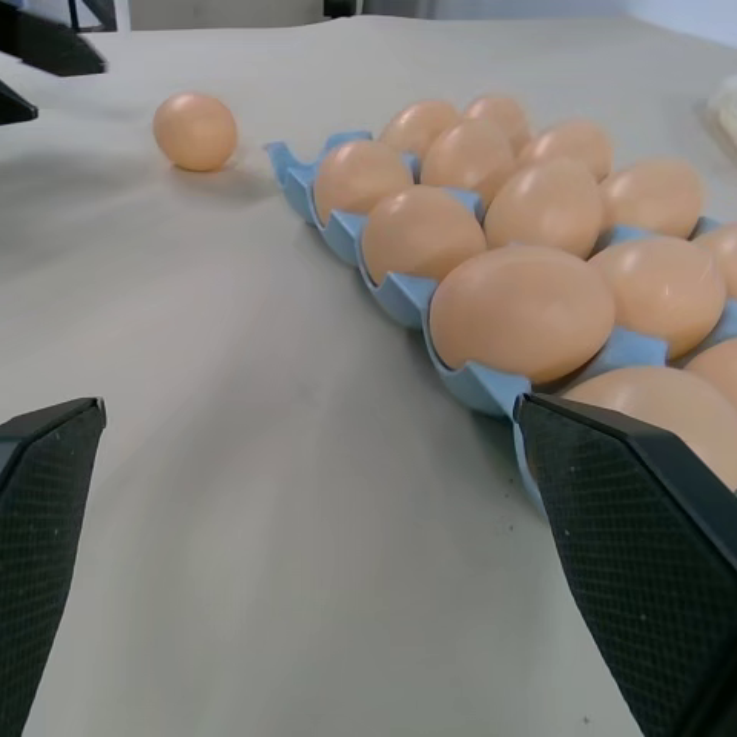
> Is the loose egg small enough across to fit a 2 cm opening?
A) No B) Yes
A)
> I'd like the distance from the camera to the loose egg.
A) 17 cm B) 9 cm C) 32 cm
C)
